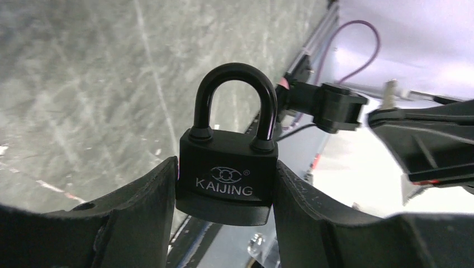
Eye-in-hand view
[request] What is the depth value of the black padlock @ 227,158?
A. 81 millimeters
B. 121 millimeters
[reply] B
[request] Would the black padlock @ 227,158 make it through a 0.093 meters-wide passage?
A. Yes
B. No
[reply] A
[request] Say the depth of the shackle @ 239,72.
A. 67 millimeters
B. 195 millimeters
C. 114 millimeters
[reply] C
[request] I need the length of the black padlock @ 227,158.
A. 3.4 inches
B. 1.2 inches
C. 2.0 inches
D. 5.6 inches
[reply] A
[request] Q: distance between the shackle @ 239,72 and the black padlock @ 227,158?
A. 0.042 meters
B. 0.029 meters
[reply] A
